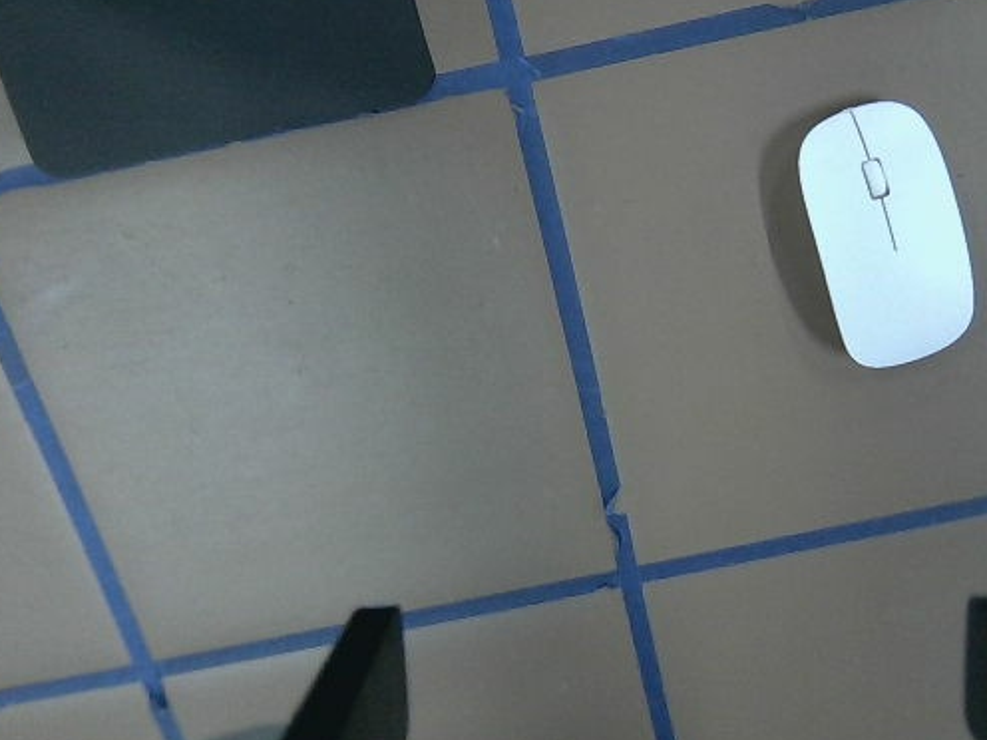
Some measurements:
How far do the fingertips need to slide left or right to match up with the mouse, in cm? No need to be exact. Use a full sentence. The left/right gap between the gripper fingers and the mouse measures 9 cm right.
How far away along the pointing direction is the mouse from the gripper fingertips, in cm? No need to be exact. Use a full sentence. The remaining forward travel before the fingers are even with the mouse is 20 cm.
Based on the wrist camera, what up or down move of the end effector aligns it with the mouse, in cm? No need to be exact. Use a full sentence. Relative to where the jaws point in the wrist view, the mouse is 7 cm up.
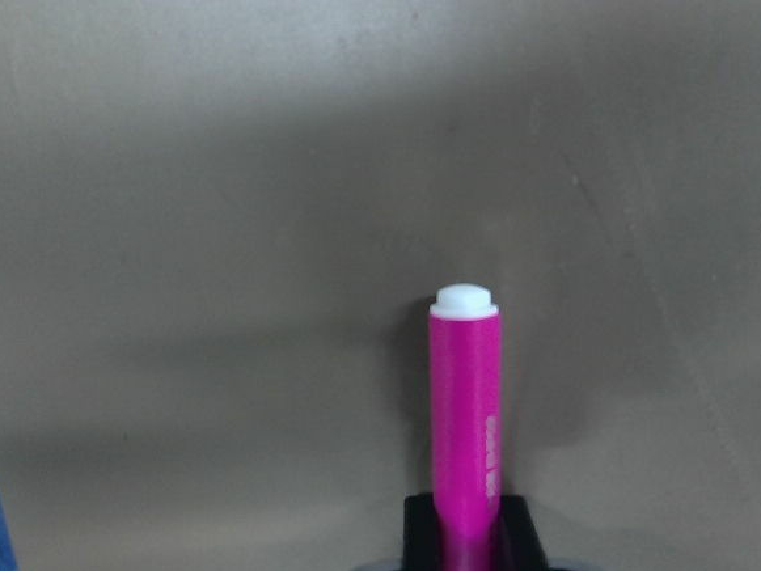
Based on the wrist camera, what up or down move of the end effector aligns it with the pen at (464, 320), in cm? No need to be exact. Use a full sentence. Relative to where the jaws point in the wrist view, the pen is 6 cm up.
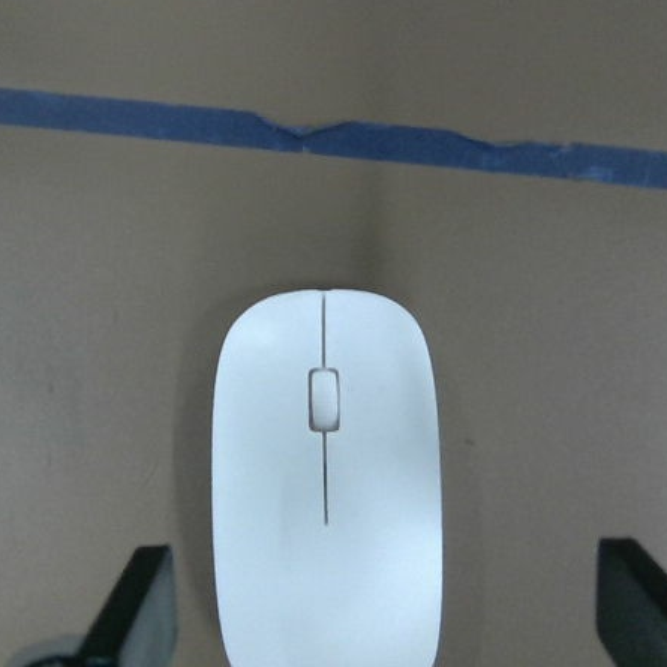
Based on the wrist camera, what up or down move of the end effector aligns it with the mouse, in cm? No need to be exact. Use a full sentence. Relative to where the jaws point in the wrist view, the mouse is 2 cm up.
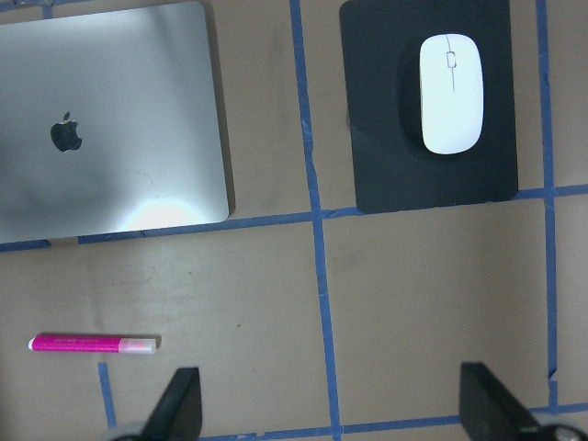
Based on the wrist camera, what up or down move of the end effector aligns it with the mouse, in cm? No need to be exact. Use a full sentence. Relative to where the jaws point in the wrist view, the mouse is 18 cm up.
